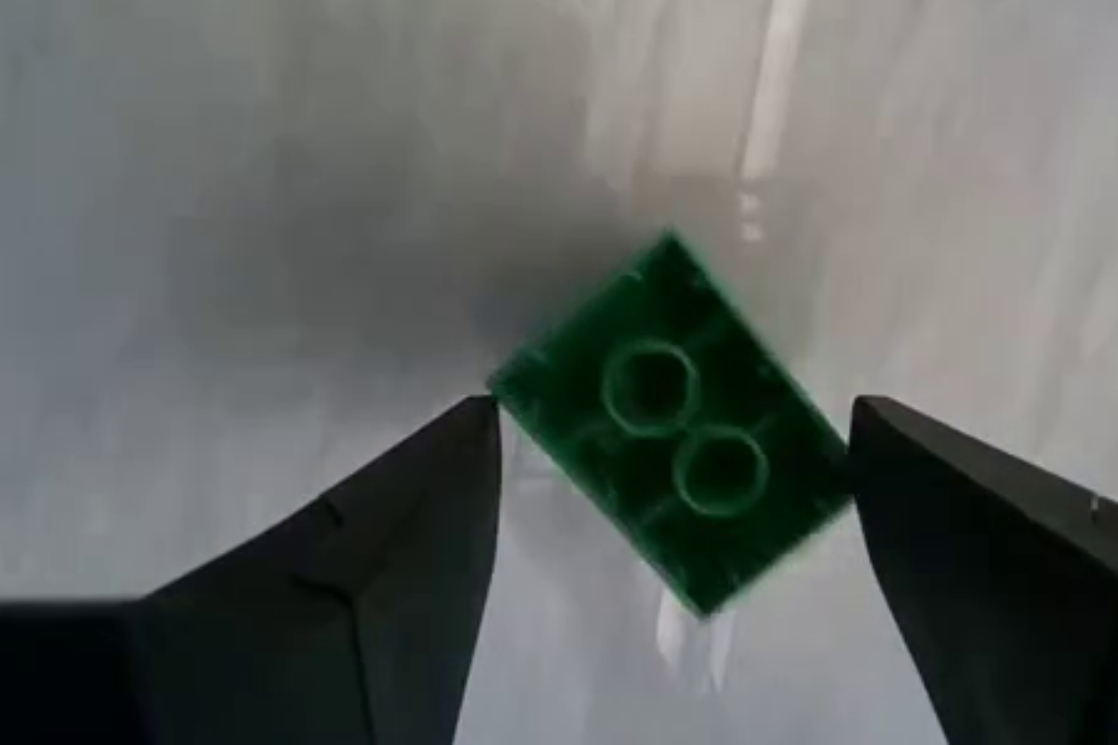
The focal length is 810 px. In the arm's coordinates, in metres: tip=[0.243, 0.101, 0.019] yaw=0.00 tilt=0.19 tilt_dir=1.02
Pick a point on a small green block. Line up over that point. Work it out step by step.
Small green block: pixel (672, 428)
Where the gripper would land: (667, 439)
Gap right in the image: about -0.001 m
Gap up in the image: about 0.003 m
Image right, in the arm's axes = (cos(yaw), sin(yaw)) = (cos(0.00), sin(0.00)) = (1.000, 0.000)
Image up, in the arm's axes = (-sin(yaw), cos(yaw)) = (0.000, 1.000)
Move = gap right * image right + gap up * image up = -0.001 * (1.000, 0.000) + 0.003 * (0.000, 1.000) = (-0.001, 0.003) m
Target = tip + move = (0.243, 0.101) + (-0.001, 0.003) = (0.242, 0.104) m
Distance to move = sqrt((-0.001)^2 + 0.003^2) = 0.003 m
Lined up before the move (within 0.02 m)? 0.003 < 0.02, so yes
